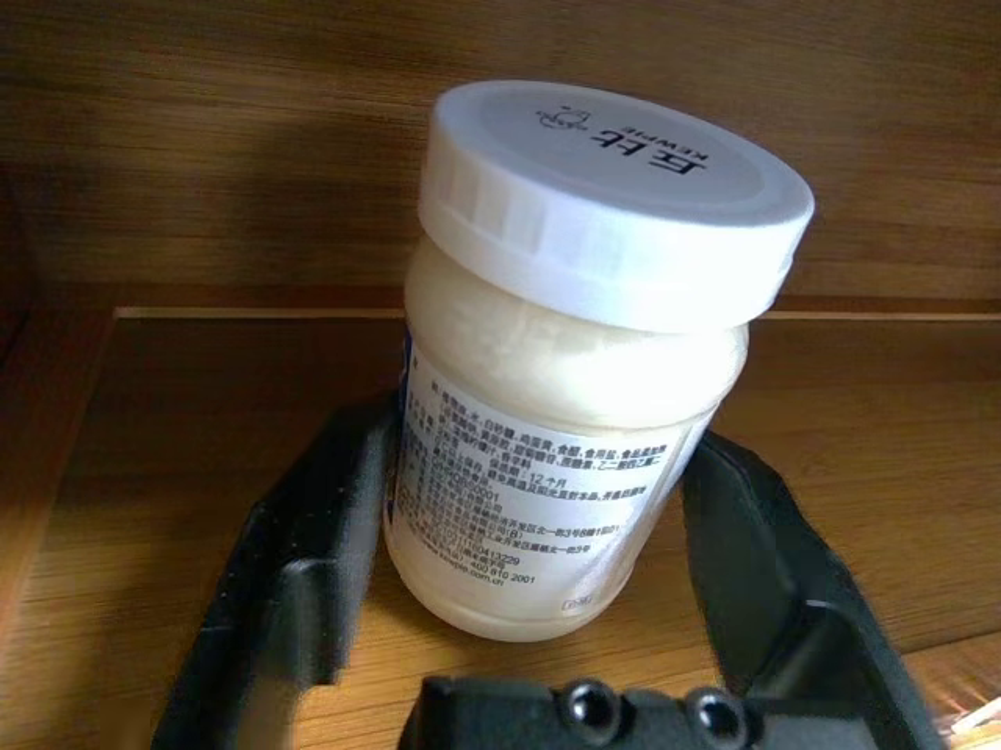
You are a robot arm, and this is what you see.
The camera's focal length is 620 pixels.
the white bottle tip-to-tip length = 9.4 centimeters
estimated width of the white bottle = 4.5 centimeters
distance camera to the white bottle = 6.5 centimeters
